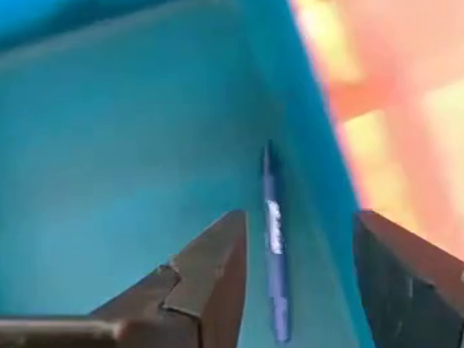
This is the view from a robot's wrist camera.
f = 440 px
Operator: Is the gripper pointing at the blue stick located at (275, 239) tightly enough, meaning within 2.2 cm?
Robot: No
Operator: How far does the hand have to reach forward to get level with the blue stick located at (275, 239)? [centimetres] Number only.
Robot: 7.8
